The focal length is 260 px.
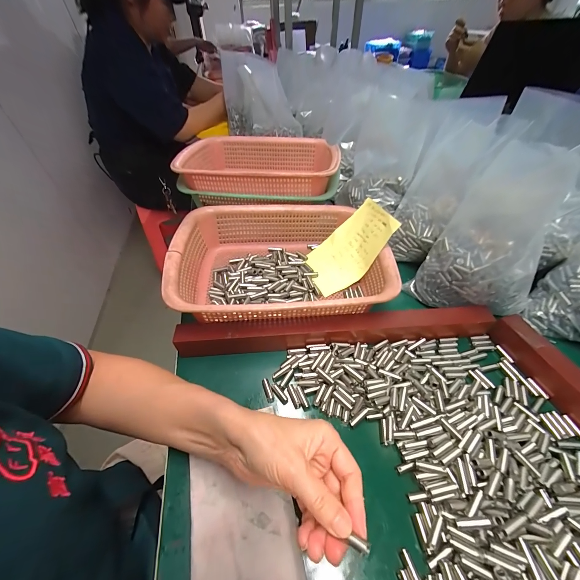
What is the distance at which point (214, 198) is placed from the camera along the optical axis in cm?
46.6

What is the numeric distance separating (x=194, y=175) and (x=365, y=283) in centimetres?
32.5

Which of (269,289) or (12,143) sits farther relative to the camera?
(12,143)

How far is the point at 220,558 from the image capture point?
0.679 ft

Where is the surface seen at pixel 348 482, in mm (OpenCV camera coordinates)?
(43, 144, 196)

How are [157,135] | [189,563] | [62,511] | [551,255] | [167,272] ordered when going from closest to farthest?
1. [62,511]
2. [189,563]
3. [167,272]
4. [551,255]
5. [157,135]

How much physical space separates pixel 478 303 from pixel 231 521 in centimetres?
36.7

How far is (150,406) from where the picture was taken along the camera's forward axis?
0.25 meters

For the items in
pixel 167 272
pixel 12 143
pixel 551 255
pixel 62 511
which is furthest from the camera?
pixel 12 143

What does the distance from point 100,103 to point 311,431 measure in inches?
42.66

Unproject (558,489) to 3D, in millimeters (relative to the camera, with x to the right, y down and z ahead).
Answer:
(233, 174, 228)

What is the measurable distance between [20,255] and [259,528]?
68.62 inches

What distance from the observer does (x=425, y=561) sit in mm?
208

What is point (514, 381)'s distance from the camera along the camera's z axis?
0.31 meters

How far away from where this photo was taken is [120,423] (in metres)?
0.26

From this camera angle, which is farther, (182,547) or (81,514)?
(182,547)

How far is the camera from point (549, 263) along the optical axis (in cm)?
36.4

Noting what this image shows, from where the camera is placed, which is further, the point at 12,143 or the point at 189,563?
the point at 12,143

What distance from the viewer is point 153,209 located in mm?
1114

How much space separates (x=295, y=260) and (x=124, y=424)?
0.31 metres

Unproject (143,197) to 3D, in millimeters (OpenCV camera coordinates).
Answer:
(-598, -377, 1071)

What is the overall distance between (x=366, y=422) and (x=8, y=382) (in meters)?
0.31

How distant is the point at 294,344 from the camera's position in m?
0.34
